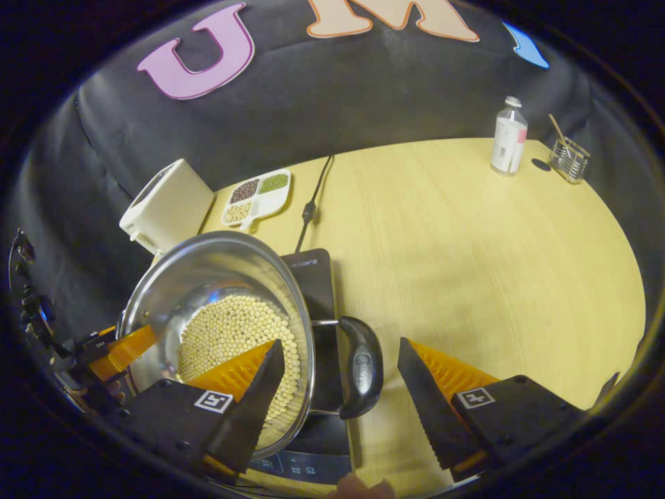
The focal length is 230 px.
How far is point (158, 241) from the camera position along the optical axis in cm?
36.2

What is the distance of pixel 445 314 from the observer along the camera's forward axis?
237mm

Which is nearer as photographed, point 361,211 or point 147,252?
point 361,211

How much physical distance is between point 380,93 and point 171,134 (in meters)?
0.476

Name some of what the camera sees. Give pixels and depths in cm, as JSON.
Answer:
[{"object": "black induction cooktop", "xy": [311, 278], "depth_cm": 25.2}]

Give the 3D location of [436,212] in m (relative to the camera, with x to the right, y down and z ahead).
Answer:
(0.167, -0.069, 0.327)

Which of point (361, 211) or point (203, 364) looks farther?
point (361, 211)

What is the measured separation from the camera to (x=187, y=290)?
24.8 centimetres

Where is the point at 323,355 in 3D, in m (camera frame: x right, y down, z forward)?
(-0.010, 0.118, 0.196)

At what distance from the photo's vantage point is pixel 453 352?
205 mm

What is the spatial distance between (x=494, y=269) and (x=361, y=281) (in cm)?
19.0

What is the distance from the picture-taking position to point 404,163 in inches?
16.42

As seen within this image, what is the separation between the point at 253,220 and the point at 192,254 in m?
0.202

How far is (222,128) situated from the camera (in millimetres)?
380

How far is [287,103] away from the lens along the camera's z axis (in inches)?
14.40

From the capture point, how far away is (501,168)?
0.320 m

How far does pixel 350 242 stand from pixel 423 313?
161 millimetres

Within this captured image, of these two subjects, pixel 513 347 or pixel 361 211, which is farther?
pixel 361 211
